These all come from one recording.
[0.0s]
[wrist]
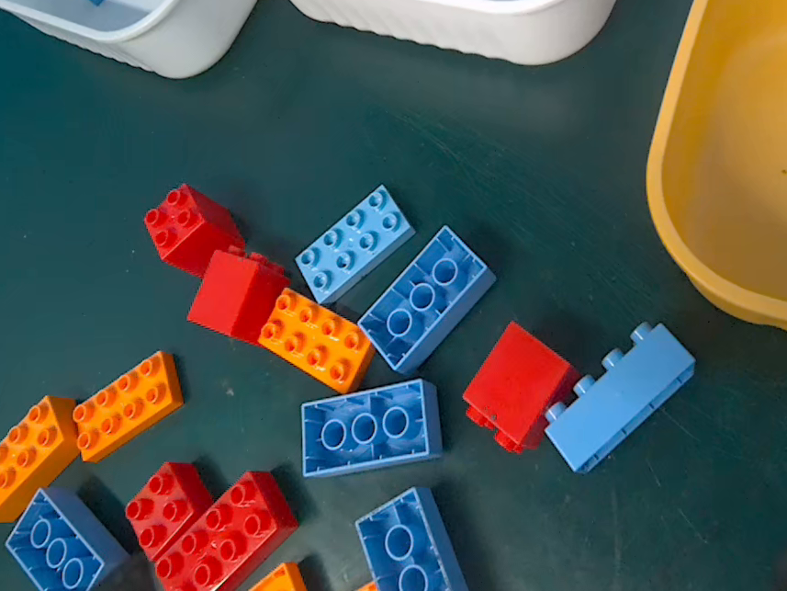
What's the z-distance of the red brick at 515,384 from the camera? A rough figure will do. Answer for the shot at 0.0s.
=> ~27 cm
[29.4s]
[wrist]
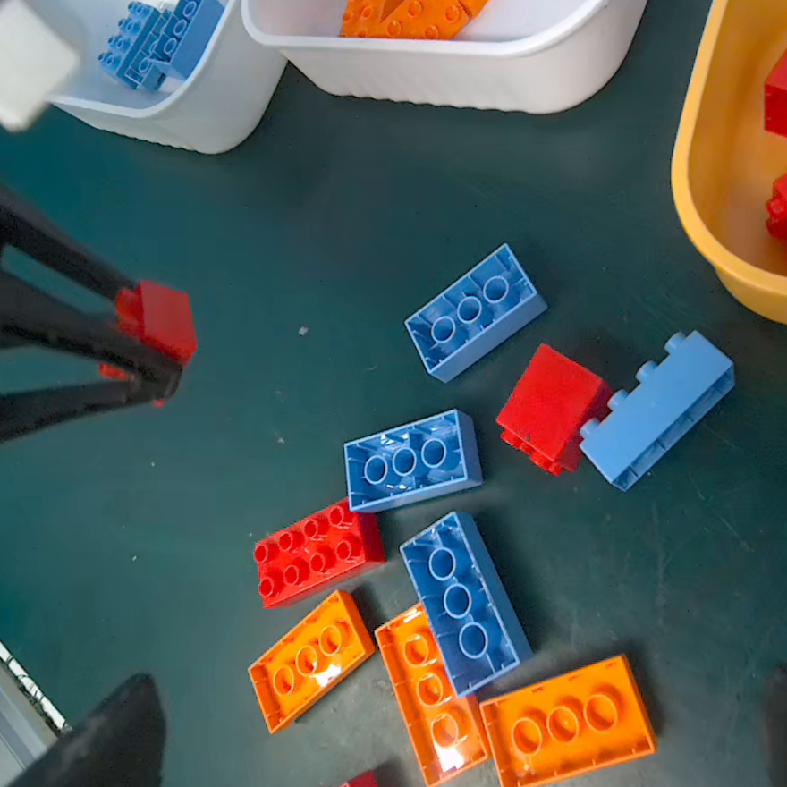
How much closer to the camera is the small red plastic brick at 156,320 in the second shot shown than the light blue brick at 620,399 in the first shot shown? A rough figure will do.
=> 3 cm
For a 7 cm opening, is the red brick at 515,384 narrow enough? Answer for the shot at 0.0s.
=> yes
